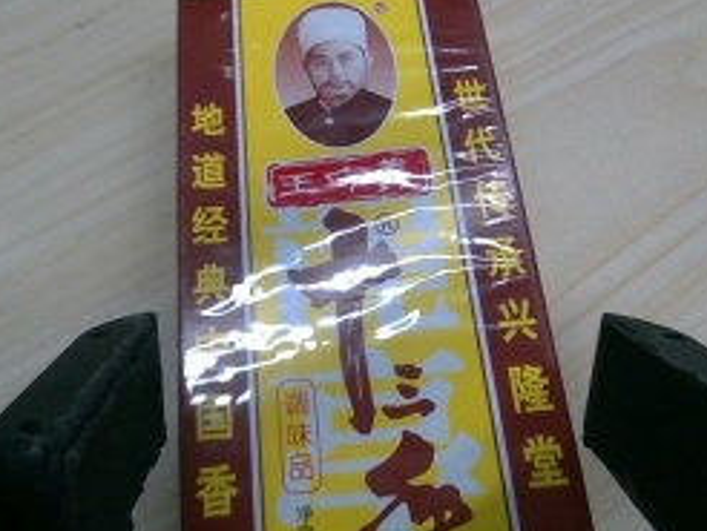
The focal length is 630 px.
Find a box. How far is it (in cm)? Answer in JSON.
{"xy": [386, 506], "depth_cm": 9.1}
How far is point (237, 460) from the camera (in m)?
0.09
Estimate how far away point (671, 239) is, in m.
0.13
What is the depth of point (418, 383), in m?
0.10
